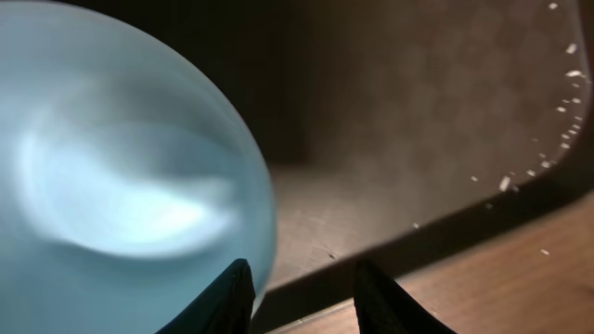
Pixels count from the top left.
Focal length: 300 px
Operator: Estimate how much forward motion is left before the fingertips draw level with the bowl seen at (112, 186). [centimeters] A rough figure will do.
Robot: about 4 centimetres
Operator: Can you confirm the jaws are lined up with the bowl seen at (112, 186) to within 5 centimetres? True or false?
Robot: false
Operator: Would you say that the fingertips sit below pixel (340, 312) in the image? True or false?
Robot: false
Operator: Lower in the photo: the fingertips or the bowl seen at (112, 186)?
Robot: the fingertips
